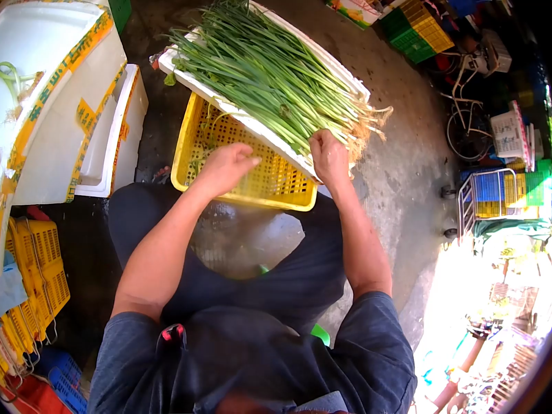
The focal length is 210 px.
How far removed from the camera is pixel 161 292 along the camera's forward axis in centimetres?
29.4

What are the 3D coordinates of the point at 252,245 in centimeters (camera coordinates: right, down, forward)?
(-10.4, 17.4, 93.2)

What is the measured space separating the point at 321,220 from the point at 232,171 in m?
0.381

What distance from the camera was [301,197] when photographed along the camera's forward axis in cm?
67.7

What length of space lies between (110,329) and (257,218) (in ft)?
2.605

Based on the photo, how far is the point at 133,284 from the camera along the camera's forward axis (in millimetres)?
259

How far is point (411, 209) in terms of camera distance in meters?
1.502

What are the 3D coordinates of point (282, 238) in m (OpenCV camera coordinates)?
(0.031, 0.150, 1.006)

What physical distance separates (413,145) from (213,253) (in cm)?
177.3

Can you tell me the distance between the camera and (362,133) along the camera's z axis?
1.956ft

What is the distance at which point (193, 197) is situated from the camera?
1.067 feet

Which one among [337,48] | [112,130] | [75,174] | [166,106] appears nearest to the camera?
[75,174]

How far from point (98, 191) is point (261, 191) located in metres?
0.650

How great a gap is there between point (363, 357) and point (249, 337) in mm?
167

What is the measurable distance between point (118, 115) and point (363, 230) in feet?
2.342

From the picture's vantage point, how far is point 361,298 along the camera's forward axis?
354mm

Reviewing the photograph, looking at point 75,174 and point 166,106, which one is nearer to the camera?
point 75,174

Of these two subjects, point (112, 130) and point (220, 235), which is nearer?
point (112, 130)

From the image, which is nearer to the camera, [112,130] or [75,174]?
[75,174]

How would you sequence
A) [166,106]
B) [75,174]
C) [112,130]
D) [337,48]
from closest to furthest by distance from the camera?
[75,174] → [112,130] → [166,106] → [337,48]

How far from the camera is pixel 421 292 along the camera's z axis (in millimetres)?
1632

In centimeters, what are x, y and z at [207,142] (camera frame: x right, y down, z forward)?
(-29.1, -27.7, 84.5)

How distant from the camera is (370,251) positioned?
0.395m
